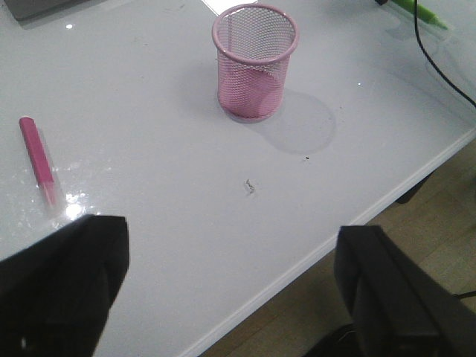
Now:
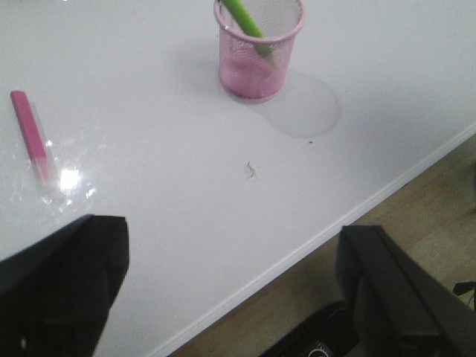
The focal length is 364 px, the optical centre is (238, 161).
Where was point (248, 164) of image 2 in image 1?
[248, 181]
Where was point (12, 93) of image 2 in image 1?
[20, 120]
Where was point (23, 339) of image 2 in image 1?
on the gripper
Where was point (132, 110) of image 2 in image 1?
[135, 133]
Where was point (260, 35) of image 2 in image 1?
[256, 57]
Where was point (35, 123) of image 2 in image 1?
[42, 148]
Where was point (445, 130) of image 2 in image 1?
[439, 142]
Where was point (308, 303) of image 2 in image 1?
[316, 326]
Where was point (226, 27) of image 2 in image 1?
[224, 51]
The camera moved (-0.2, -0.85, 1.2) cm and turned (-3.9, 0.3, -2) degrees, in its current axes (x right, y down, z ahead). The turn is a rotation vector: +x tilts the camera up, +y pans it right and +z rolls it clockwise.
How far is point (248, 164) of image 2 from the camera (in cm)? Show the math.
In image 1: (248, 181)
Lens distortion: small
With the camera's turn undone = (248, 181) rotated by (3.9, -0.3, 2) degrees = (246, 157)
Disparity in y = 157 − 164 = -7 px, too small to triangulate
Estimated depth ≈ 38.7 cm
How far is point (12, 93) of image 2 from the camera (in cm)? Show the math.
In image 1: (20, 120)
Lens distortion: small
With the camera's turn undone = (20, 120) rotated by (3.9, -0.3, 2) degrees = (17, 87)
Disparity in y = 87 − 93 = -6 px, too small to triangulate
Estimated depth ≈ 39.4 cm
